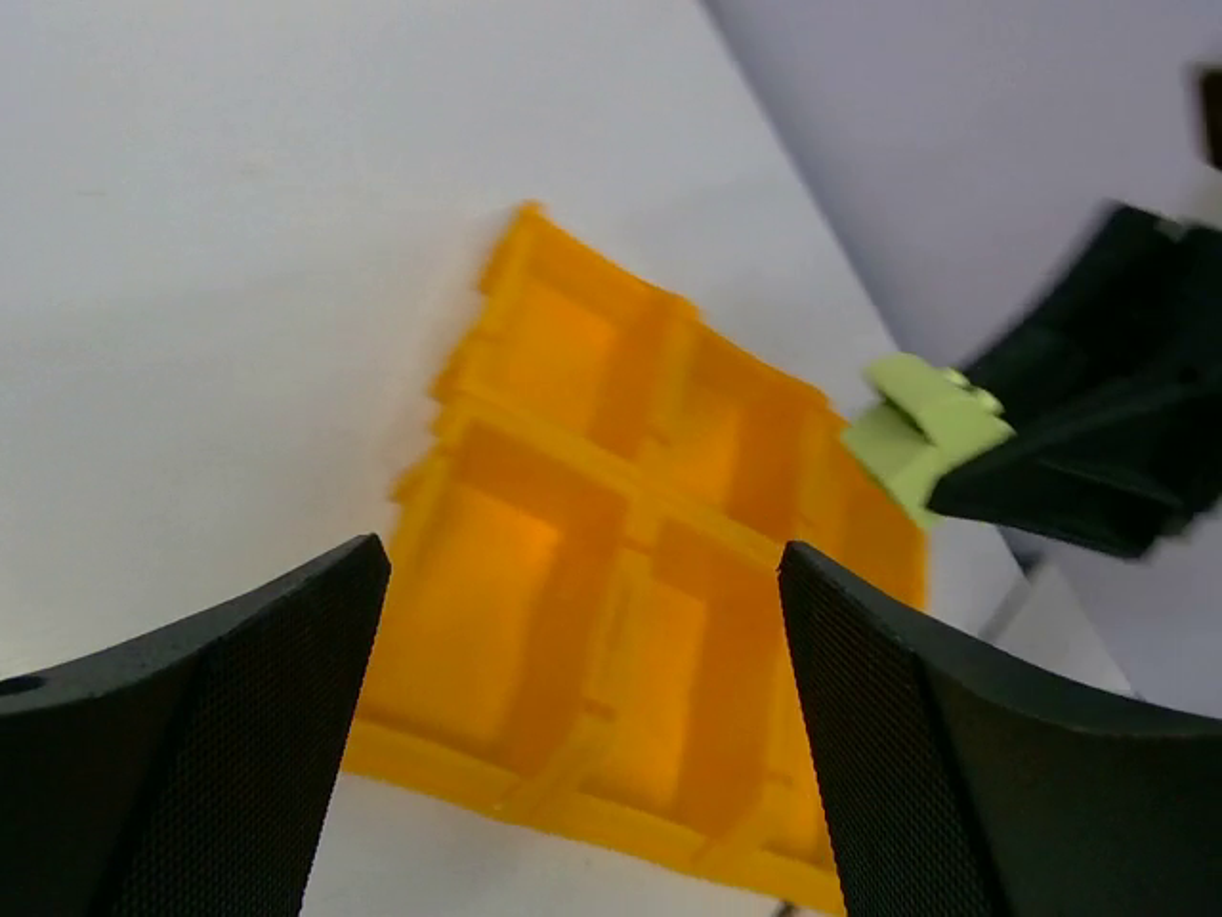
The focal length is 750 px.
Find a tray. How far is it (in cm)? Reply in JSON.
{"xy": [575, 575], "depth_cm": 42.5}
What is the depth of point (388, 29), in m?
0.52
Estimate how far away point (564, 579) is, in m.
0.43
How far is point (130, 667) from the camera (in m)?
0.08
